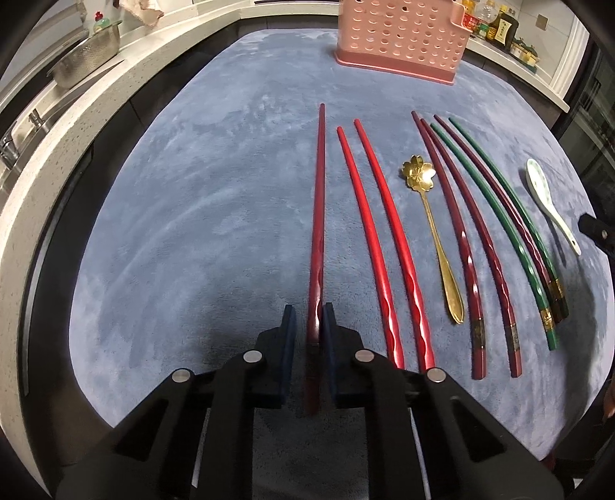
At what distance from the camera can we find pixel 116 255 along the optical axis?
138 millimetres

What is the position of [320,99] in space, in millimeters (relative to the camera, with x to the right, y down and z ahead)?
(13, -150, 202)

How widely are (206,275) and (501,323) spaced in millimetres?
195

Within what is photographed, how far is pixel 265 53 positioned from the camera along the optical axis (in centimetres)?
26.9

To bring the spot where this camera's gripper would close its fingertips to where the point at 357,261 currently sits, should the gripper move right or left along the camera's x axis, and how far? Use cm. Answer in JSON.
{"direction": "right", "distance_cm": 2.9}

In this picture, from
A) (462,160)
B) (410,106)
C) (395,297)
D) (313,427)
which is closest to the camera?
(313,427)

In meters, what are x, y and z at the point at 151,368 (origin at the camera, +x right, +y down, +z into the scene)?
(-0.096, 0.073, 0.108)

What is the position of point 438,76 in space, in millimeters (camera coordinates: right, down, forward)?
(193, -255, 238)

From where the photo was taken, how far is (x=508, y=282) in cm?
12.6

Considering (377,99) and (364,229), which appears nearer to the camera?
(364,229)

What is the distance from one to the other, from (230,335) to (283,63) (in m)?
0.33

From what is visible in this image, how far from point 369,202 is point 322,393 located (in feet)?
0.39

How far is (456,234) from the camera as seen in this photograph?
141 millimetres

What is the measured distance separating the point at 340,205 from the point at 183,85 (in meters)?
0.43

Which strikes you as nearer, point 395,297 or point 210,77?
point 395,297

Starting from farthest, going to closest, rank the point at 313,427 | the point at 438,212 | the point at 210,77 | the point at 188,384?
the point at 210,77 > the point at 438,212 > the point at 313,427 > the point at 188,384

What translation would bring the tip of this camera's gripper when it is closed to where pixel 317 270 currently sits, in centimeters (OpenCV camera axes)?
(0.6, -2.3, 0.2)

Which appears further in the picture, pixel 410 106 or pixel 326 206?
pixel 410 106

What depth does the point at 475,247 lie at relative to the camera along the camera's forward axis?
0.14 m

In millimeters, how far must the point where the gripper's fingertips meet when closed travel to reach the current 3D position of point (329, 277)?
23

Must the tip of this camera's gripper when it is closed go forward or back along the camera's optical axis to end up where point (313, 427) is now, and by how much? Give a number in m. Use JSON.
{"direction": "back", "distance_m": 0.032}

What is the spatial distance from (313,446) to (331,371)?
67 mm

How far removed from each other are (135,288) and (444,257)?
0.21m

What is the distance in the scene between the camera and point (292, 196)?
0.501ft

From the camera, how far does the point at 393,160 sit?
16.7cm

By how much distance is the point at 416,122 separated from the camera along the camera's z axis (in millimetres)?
190

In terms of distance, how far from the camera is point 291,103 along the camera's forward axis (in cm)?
19.9
